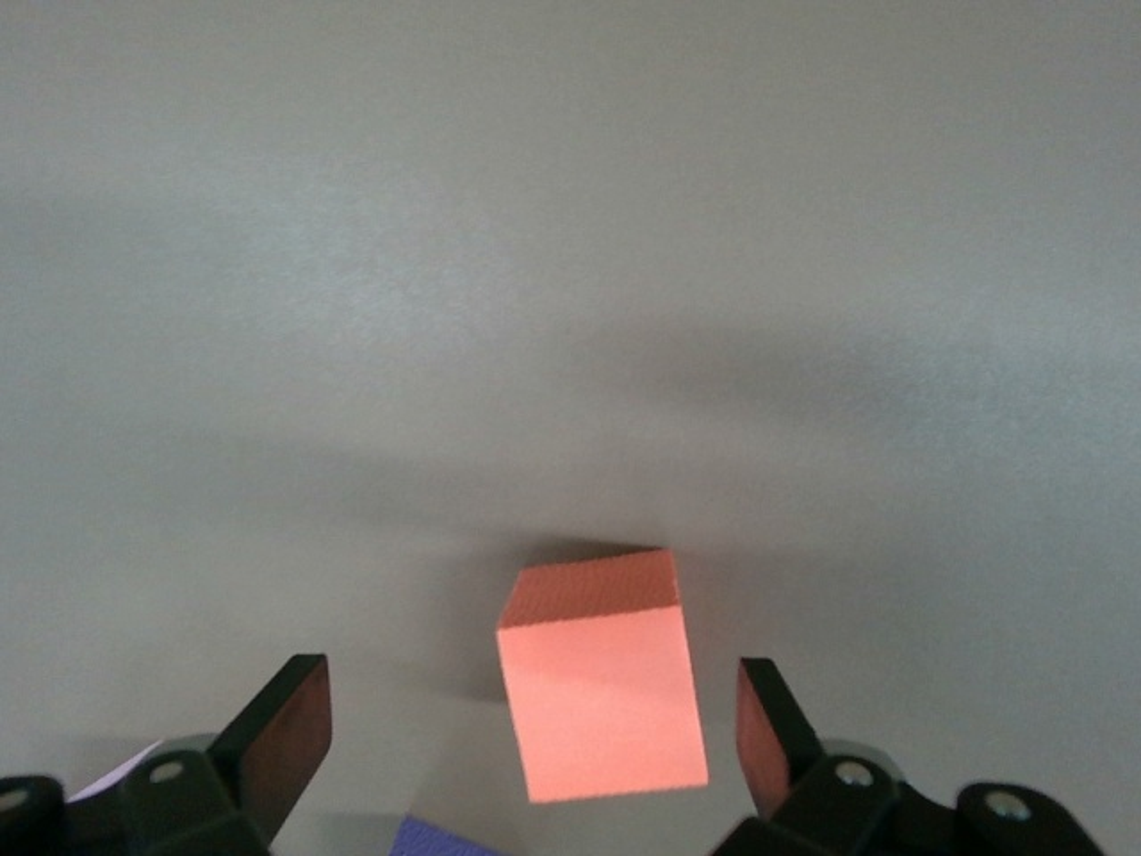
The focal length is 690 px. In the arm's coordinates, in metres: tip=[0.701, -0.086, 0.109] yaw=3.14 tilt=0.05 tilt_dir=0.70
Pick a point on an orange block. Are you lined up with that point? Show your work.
Orange block: pixel (598, 678)
Spot straight below the gripper: (554, 595)
Error right in the picture ≈ 0.015 m
Error up in the picture ≈ -0.022 m
Picture right, in the arm's axes = (cos(yaw), sin(yaw)) = (cos(3.14), sin(3.14)) = (-1.000, 0.002)
Picture up, in the arm's axes = (-sin(yaw), cos(yaw)) = (-0.002, -1.000)
Move = error right × picture right + error up × picture up = 0.015 × (-1.000, 0.002) + (-0.022) × (-0.002, -1.000) = (-0.015, 0.022) m
Goal = tip + move = (0.701, -0.086) + (-0.015, 0.022) = (0.686, -0.064) m
Distance to move = √((-0.015)² + 0.022²) = 0.027 m
Lined up (within 0.02 m)? 0.027 ≥ 0.02, so no
